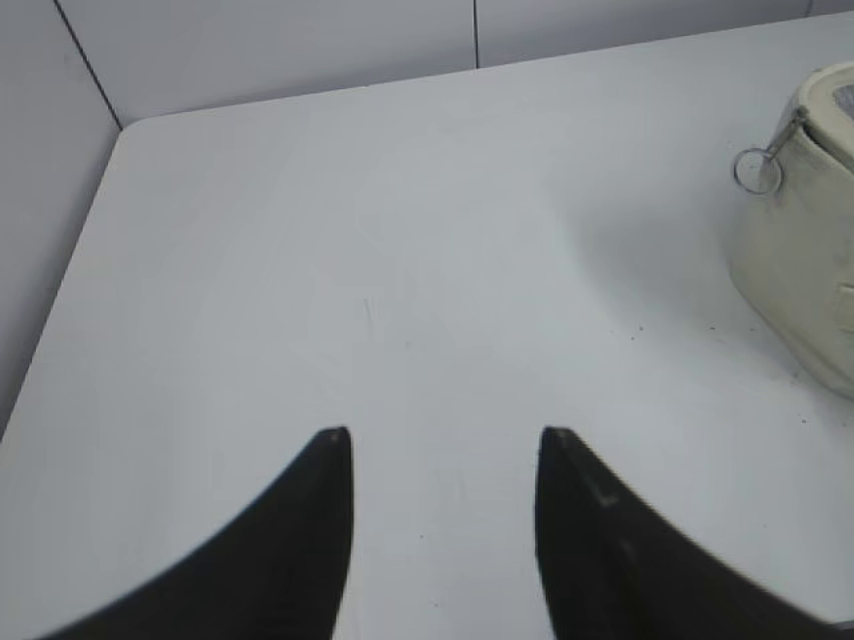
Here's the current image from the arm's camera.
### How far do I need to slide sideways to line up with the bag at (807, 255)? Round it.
Roughly 21 cm right for the bag at (807, 255).

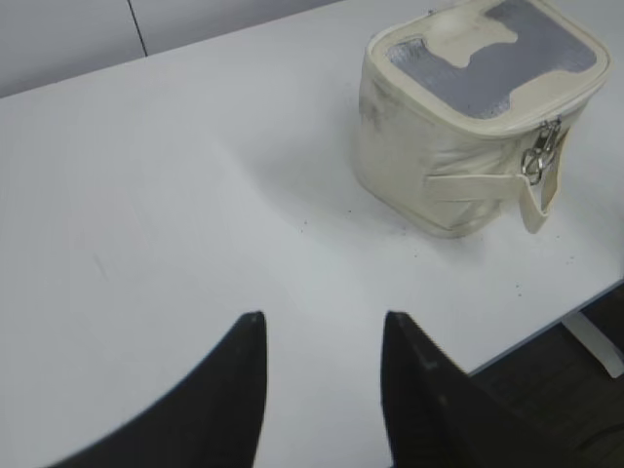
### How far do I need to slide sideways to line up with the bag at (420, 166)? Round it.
Roughly 8 cm right for the bag at (420, 166).

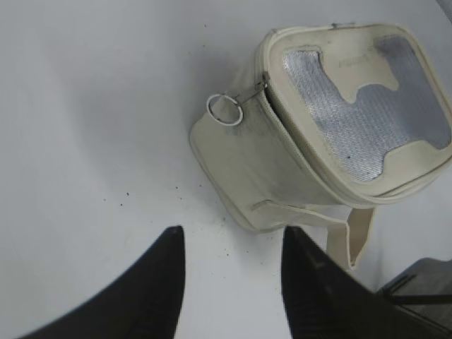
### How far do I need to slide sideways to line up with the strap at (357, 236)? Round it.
Roughly 11 cm right for the strap at (357, 236).

